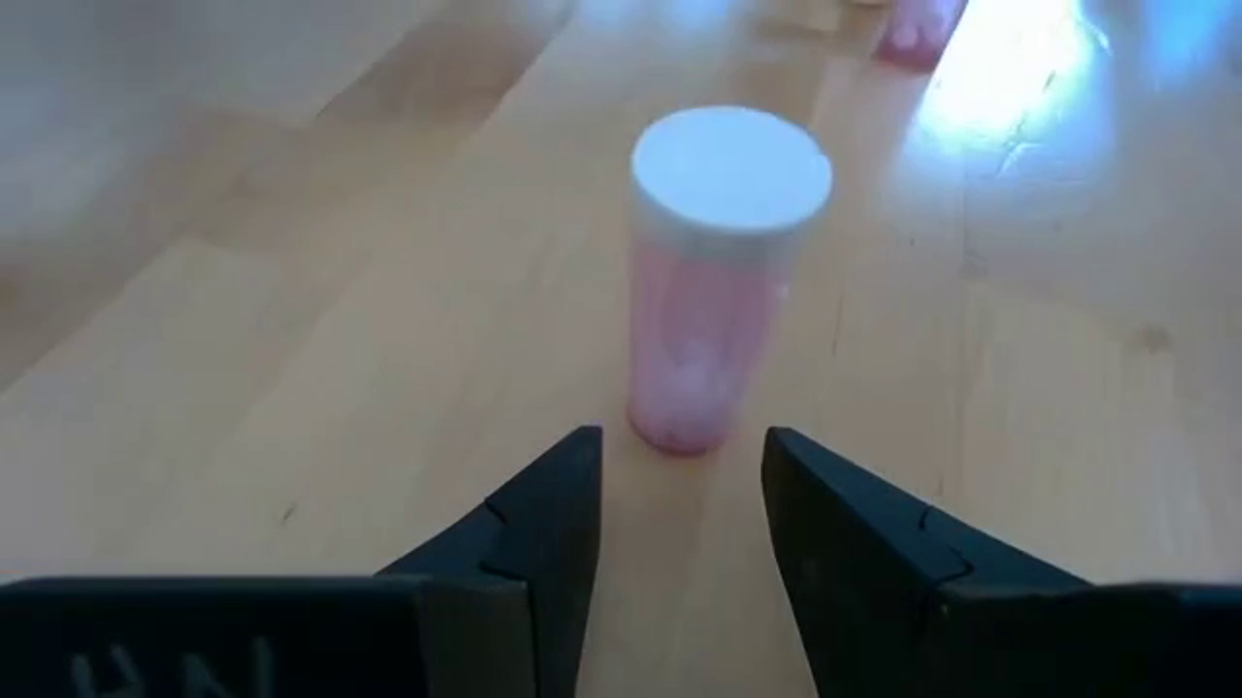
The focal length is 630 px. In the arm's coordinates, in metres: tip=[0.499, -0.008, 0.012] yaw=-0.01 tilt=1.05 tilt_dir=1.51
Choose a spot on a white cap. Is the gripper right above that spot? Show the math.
White cap: pixel (732, 169)
Where the gripper would land: (674, 497)
Gap right in the picture: about 0.000 m
Gap up in the picture: about 0.016 m
Picture right, in the arm's axes = (cos(yaw), sin(yaw)) = (cos(-0.01), sin(-0.01)) = (1.000, -0.010)
Picture up, in the arm's axes = (-sin(yaw), cos(yaw)) = (0.010, 1.000)
Move = gap right * picture right + gap up * picture up = 0.000 * (1.000, -0.010) + 0.016 * (0.010, 1.000) = (0.000, 0.016) m
Goal = tip + move = (0.499, -0.008) + (0.000, 0.016) = (0.499, 0.008) m
Distance to move = sqrt(0.000^2 + 0.016^2) = 0.016 m
Lined up (within 0.02 m)? 0.016 < 0.02, so yes
